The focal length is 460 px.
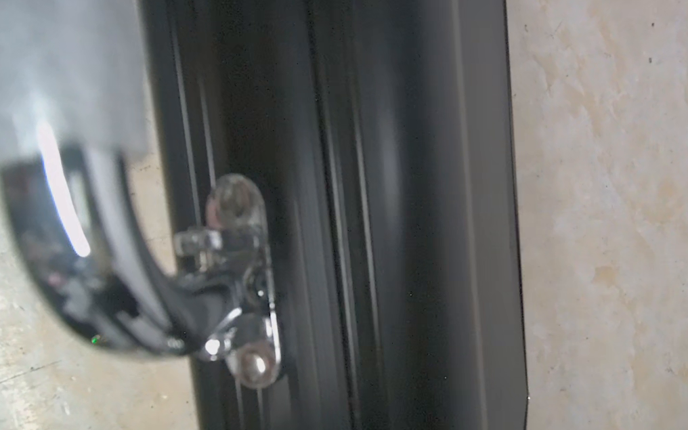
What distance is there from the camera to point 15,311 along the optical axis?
224 millimetres

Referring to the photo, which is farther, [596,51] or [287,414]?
[596,51]

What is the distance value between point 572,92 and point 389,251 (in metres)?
0.300

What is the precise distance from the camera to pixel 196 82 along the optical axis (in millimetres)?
75

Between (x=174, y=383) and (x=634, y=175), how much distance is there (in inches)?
13.07

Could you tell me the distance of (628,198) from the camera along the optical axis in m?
0.324

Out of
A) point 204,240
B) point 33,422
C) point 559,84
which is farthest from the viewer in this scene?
point 559,84

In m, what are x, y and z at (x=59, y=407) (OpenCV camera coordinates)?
(-0.146, 0.093, 0.226)

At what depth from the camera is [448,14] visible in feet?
0.224

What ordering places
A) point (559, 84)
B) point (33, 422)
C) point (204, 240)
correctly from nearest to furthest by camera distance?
point (204, 240), point (33, 422), point (559, 84)

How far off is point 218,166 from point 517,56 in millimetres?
278

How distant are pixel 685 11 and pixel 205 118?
1.311 feet

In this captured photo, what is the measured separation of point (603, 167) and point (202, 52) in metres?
0.318

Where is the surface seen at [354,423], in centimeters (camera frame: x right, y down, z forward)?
(0.2, 3.2, 6.9)

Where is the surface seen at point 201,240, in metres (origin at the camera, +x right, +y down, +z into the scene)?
(-0.021, 0.004, 0.069)

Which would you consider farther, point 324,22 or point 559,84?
point 559,84

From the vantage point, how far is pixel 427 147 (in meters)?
0.066

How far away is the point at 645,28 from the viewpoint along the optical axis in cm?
33.3

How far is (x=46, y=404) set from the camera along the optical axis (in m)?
0.224

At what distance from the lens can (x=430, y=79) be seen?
66 millimetres

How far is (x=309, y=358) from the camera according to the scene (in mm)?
71

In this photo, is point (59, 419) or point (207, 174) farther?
point (59, 419)

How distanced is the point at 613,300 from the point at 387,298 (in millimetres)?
317
